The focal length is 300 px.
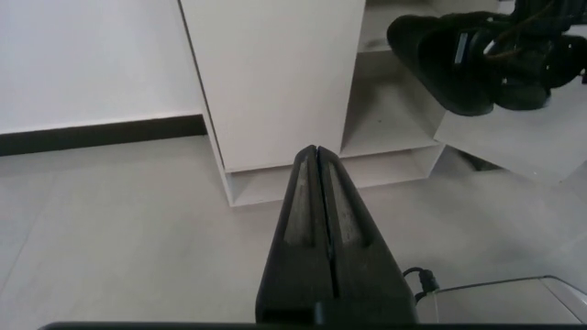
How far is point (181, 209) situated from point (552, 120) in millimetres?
446

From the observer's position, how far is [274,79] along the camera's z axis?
0.271 m

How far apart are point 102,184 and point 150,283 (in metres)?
0.183

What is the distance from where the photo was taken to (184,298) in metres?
0.331

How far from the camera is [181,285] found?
0.341 metres

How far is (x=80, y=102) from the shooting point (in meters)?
0.427

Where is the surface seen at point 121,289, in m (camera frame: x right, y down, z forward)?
(-0.193, 0.136, 0.334)

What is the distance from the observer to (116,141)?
0.486 m

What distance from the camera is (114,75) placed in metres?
0.407

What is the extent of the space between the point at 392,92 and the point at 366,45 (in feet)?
0.532

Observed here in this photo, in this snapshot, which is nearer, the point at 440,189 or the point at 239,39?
the point at 239,39

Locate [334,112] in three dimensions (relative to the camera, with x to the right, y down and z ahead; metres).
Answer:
(0.045, -0.061, 0.318)

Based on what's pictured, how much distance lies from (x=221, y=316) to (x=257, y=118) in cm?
22.6

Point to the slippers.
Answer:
(459, 55)

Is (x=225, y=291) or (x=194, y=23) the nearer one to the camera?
(x=194, y=23)

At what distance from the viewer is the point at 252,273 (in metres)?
0.354

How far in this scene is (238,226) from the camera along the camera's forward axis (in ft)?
1.302

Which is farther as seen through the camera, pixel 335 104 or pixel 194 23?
pixel 335 104
